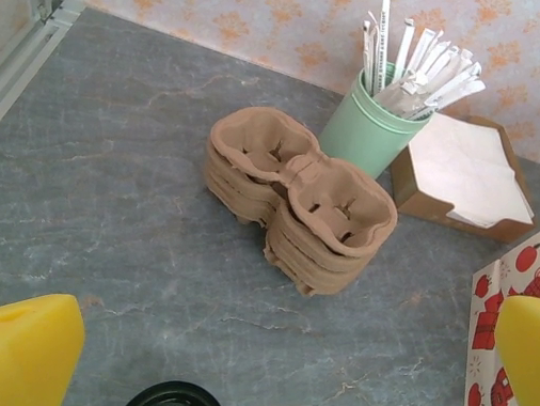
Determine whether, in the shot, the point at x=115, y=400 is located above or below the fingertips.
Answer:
below
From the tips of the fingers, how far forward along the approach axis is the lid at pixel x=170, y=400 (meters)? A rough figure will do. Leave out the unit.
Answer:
0.15
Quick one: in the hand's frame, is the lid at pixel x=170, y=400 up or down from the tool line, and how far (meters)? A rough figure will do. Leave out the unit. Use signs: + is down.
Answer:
0.25
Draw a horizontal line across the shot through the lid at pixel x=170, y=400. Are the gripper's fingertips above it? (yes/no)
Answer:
yes
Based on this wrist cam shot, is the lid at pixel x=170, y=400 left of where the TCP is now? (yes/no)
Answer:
yes
